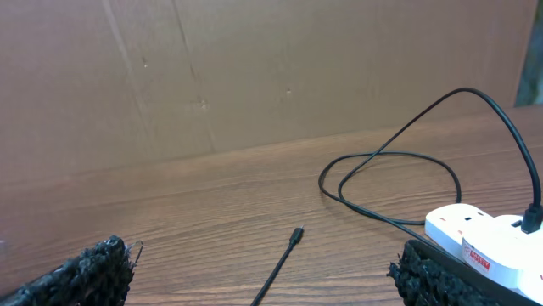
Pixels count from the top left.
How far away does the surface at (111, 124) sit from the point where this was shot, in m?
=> 0.642 meters
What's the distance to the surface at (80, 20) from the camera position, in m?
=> 0.553 meters
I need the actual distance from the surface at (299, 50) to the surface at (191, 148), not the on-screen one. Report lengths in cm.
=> 33.3 centimeters
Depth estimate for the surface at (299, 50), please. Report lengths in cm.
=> 55.9 centimeters
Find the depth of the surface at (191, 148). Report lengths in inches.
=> 26.0 inches
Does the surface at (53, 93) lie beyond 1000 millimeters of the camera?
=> No
